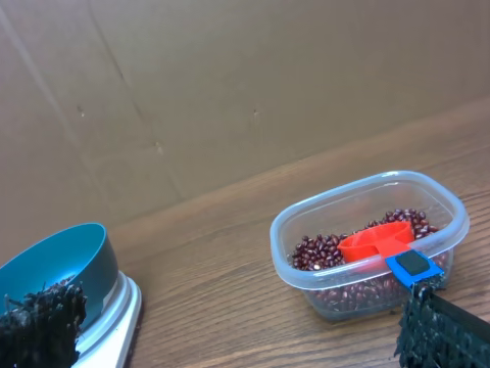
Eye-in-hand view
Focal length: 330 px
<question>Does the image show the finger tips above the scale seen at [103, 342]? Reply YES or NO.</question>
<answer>YES</answer>
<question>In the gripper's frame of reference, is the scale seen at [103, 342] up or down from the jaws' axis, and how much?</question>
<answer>8.7 inches down</answer>
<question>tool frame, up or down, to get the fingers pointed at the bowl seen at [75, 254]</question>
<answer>down</answer>
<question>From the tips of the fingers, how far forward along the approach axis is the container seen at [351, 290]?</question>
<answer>5.0 inches</answer>
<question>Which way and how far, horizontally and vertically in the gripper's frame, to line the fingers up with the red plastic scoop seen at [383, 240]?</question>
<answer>4.3 inches right; 3.2 inches down</answer>
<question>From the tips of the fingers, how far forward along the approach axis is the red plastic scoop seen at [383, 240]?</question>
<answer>6.0 inches</answer>
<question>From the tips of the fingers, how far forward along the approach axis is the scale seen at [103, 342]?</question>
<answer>6.6 inches</answer>
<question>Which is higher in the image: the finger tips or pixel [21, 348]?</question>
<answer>the finger tips</answer>
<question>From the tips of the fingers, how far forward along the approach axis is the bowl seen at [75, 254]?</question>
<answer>11.3 inches</answer>
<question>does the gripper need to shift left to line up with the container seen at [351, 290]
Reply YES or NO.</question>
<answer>NO</answer>
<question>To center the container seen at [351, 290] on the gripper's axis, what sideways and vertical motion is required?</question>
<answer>3.2 inches right; 4.4 inches down</answer>
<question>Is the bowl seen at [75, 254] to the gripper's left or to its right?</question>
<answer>left</answer>
